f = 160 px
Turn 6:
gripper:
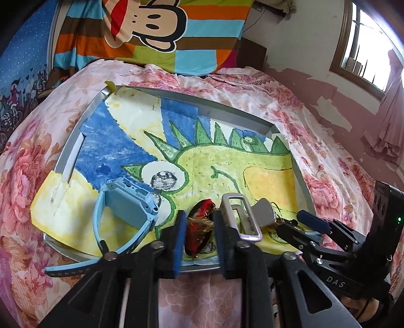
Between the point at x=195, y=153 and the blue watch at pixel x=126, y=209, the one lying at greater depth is the point at x=195, y=153.
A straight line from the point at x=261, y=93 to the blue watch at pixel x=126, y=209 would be 109.7 centimeters long.
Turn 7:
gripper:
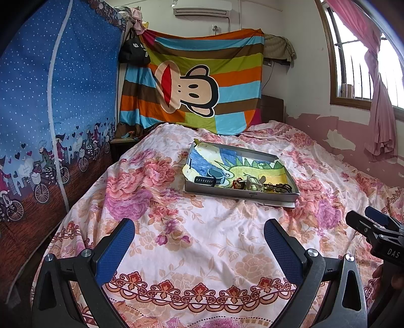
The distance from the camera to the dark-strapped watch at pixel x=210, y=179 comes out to 37.5 centimeters.
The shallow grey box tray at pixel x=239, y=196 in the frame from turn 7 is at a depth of 40.4 centimeters.
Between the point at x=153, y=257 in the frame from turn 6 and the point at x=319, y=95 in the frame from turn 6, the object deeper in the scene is the point at x=319, y=95 in the frame from turn 6.
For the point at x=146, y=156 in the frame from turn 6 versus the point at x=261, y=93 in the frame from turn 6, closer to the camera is the point at x=146, y=156 in the frame from turn 6.
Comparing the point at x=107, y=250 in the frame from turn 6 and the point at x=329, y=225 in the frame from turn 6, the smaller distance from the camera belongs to the point at x=107, y=250 in the frame from turn 6.
